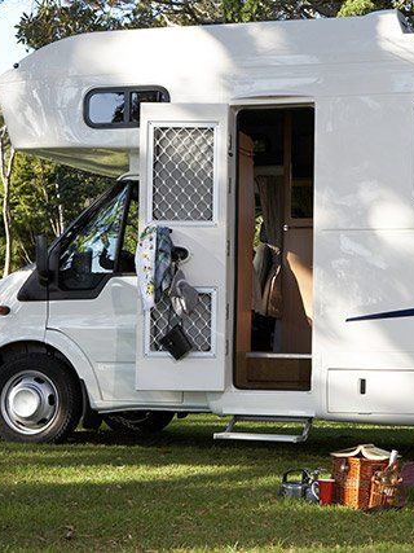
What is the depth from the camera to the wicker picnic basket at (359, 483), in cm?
693.4
